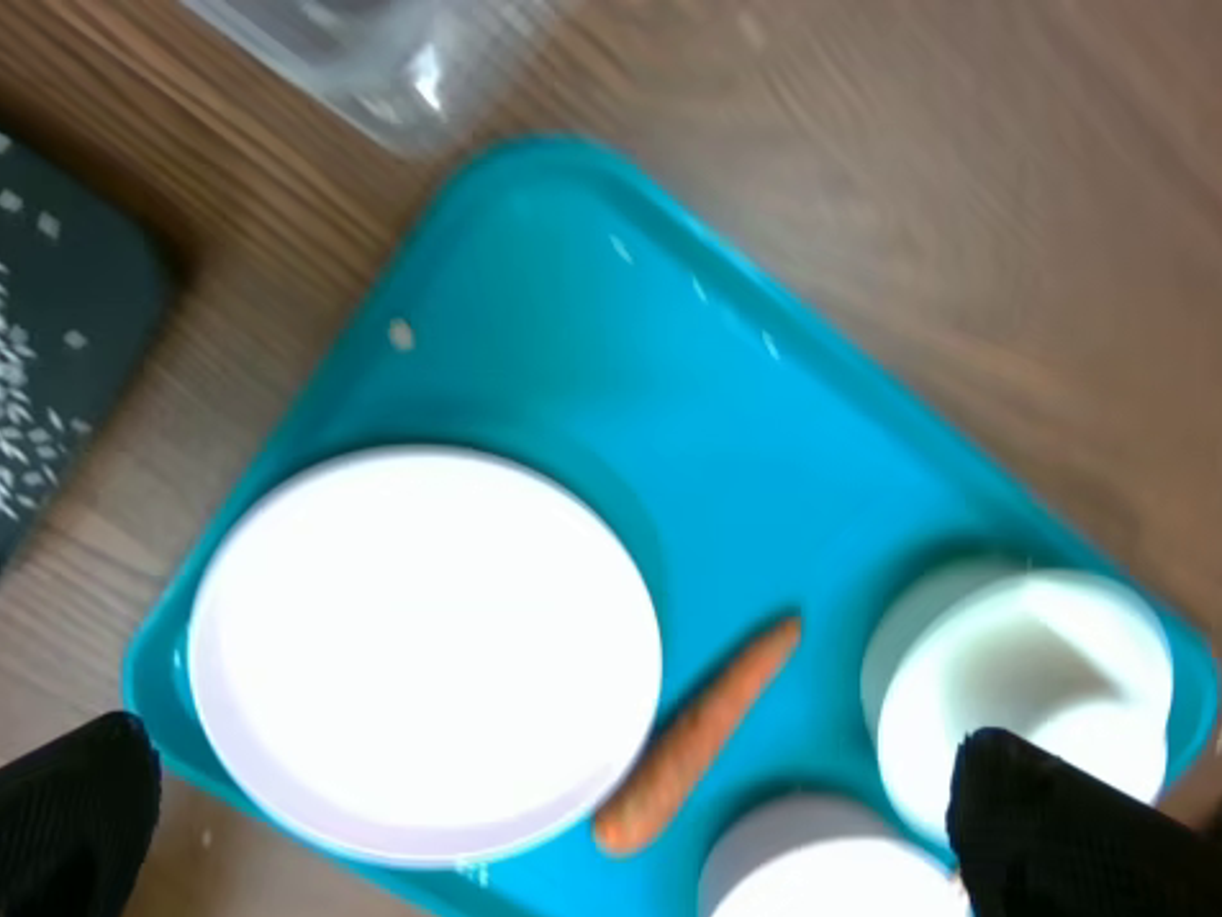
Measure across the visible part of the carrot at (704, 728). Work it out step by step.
Actual span ≈ 12.8 cm
Endpoints: (606, 852), (794, 617)
Span in the image = √((794 - 606)² + (852 - 617)²) = 301 px
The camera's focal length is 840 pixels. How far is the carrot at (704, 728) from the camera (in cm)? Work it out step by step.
Distance from the camera = focal length · actual span / span in the image = 840 · 12.8 / 301 = 35.7 cm
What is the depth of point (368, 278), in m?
0.31
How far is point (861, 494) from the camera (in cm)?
34.5
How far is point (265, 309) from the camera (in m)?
0.31
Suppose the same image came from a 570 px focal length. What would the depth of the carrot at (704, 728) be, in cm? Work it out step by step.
Distance from the camera = focal length · actual span / span in the image = 570 · 12.8 / 301 = 24.2 cm
